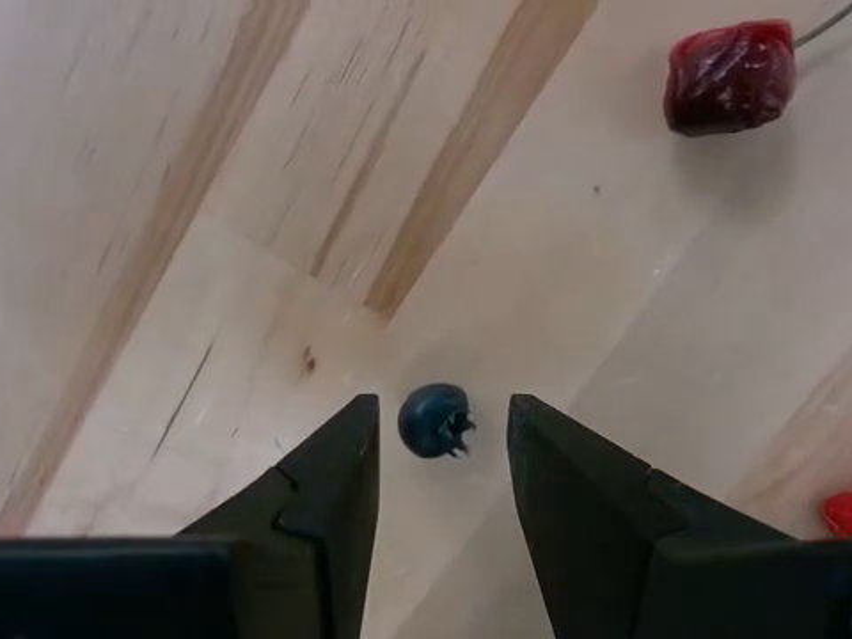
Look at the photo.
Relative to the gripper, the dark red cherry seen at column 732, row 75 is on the right.
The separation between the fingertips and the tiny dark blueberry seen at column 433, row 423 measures 6 mm.
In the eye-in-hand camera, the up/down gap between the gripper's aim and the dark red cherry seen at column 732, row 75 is 62 mm up.
